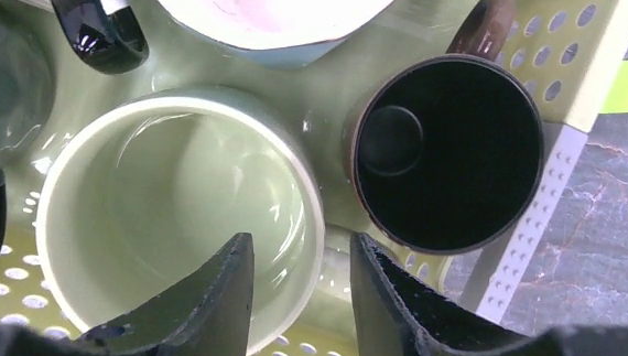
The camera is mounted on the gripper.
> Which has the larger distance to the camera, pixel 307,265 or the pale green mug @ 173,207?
pale green mug @ 173,207
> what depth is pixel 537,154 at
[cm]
16.2
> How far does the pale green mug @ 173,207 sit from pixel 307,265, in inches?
4.0
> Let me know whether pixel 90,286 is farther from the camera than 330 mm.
No
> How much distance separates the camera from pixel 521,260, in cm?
17.1
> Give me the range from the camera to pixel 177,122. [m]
0.226
